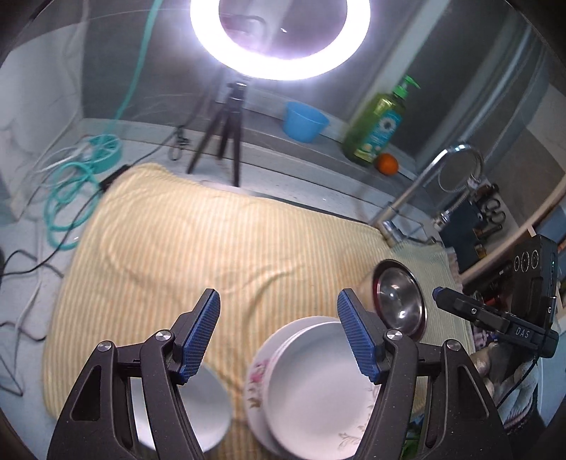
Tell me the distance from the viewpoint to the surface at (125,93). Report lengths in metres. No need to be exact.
0.32 m
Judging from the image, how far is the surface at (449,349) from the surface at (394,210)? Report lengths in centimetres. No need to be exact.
44 cm
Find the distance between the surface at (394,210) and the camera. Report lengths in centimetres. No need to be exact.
44 cm
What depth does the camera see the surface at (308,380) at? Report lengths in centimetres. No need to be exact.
21 cm
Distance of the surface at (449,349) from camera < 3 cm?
no
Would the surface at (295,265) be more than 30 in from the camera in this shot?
no
